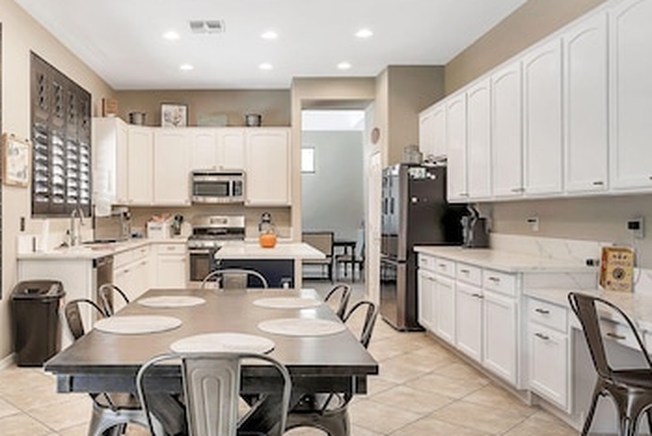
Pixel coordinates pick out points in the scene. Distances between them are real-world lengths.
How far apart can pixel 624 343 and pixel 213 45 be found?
14.6 feet

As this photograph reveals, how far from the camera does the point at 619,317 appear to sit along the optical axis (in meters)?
2.91

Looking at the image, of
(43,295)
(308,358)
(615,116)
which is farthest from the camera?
(43,295)

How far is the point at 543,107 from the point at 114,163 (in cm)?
466

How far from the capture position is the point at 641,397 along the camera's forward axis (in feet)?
8.87

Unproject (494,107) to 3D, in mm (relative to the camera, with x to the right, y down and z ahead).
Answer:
(1346, -926, 4613)

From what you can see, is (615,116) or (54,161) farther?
(54,161)

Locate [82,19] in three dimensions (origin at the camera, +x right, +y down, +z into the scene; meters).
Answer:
(-2.27, -1.85, 4.51)

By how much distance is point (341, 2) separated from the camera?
4524 mm

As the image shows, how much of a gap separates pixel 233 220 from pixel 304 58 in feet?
8.29

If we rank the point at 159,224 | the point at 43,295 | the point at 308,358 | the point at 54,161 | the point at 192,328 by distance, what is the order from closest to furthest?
the point at 308,358 < the point at 192,328 < the point at 43,295 < the point at 54,161 < the point at 159,224

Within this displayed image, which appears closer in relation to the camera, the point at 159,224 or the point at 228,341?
the point at 228,341

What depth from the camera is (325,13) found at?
4757 mm

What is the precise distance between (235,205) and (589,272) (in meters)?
4.82

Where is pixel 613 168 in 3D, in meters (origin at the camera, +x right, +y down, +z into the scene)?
(1.58, -0.29, 3.27)

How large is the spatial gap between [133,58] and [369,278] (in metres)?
4.27

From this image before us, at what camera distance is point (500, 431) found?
3.30 metres

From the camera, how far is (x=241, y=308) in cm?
269

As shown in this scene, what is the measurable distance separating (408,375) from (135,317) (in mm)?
2545

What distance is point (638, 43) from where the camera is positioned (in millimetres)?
3069

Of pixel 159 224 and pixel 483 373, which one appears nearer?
pixel 483 373

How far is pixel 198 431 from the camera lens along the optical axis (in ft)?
5.08

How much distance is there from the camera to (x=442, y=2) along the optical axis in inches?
184
